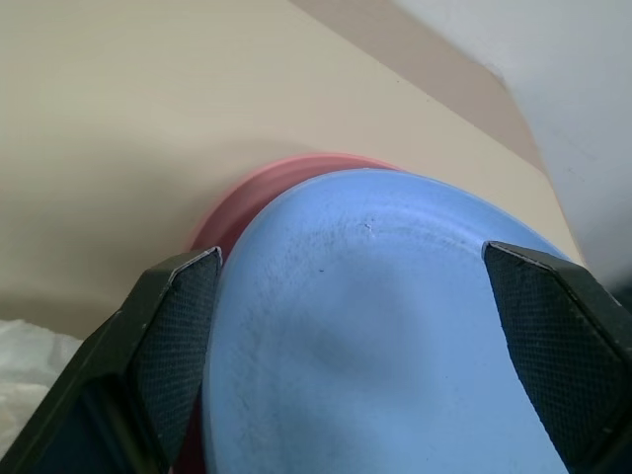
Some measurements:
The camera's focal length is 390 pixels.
Q: When you look at this photo, can you tell me which of the two, the surface at [356, 407] or the surface at [283, 137], is positioned farther away from the camera that took it? Format: JSON
A: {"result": "surface at [283, 137]"}
Q: Need depth of the surface at [466, 120] from the camera. Give it in metres. Format: JSON
A: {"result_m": 0.422}
Q: What's the camera depth reading for the surface at [76, 323] in metres? Format: JSON
A: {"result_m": 0.118}
Q: How far is the surface at [328, 426] from where the picture was taken in metres? Format: JSON
A: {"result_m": 0.130}
